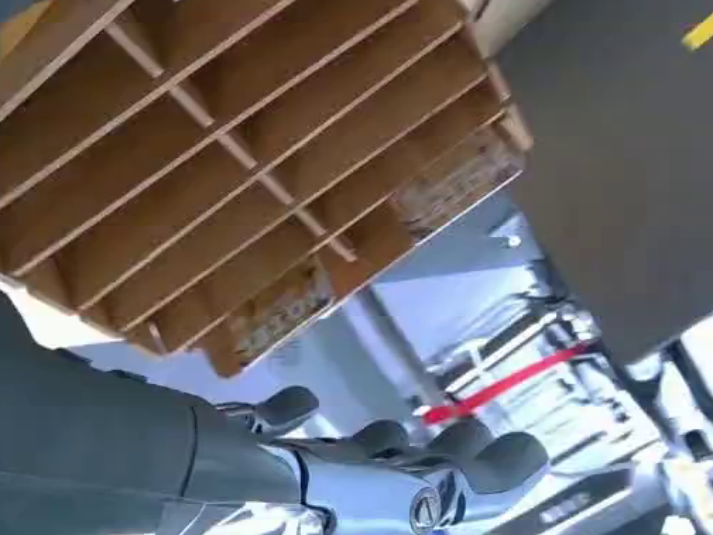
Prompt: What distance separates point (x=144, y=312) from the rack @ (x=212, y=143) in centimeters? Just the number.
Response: 8.6

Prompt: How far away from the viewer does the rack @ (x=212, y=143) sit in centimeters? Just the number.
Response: 26.2

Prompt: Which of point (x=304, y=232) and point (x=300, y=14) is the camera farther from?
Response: point (x=304, y=232)

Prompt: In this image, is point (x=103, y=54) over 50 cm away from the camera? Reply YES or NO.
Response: NO

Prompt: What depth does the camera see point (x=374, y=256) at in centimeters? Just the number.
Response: 31.6

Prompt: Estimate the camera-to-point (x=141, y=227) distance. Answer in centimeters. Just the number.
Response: 26.9

